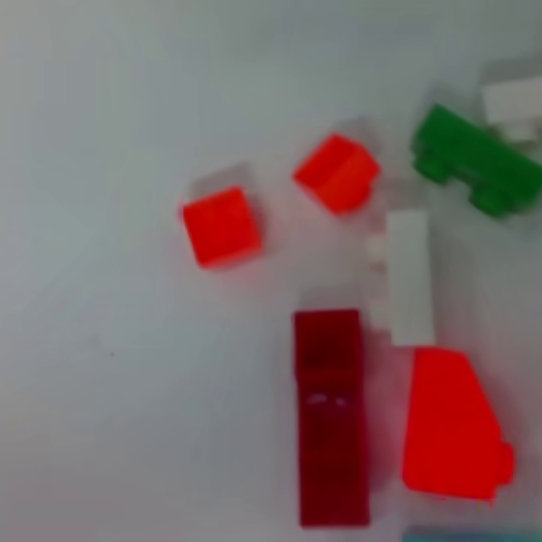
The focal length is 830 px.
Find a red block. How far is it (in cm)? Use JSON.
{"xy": [340, 173], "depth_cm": 19.4}
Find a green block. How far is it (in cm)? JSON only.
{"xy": [452, 148], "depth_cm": 19.2}
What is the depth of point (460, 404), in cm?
18.5
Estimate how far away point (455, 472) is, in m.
0.183
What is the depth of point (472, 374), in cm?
18.6
